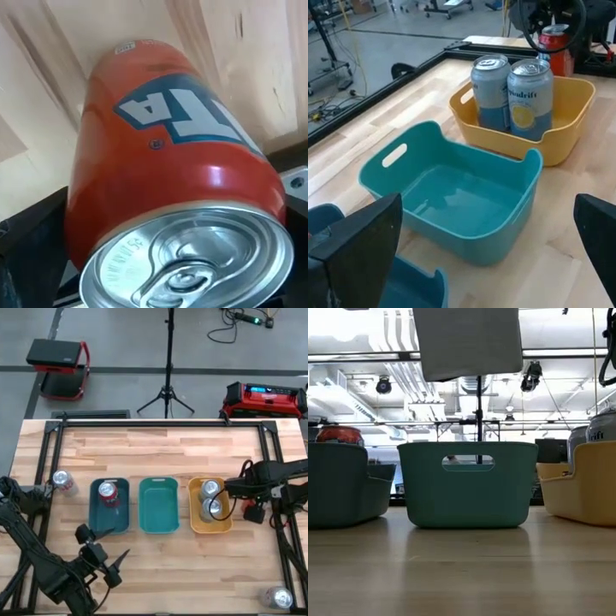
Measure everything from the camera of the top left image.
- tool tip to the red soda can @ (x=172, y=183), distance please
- It measures 0.049 meters.
